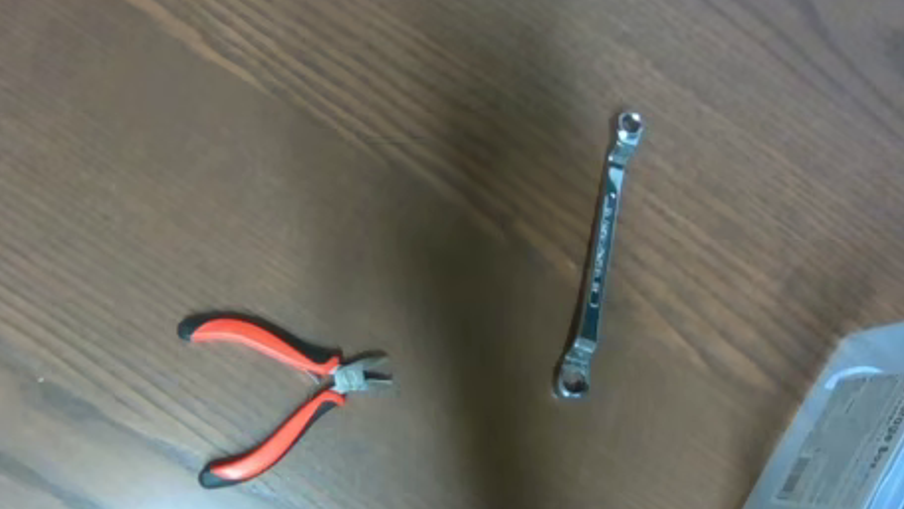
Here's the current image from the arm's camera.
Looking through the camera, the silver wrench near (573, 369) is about 13.8in away.
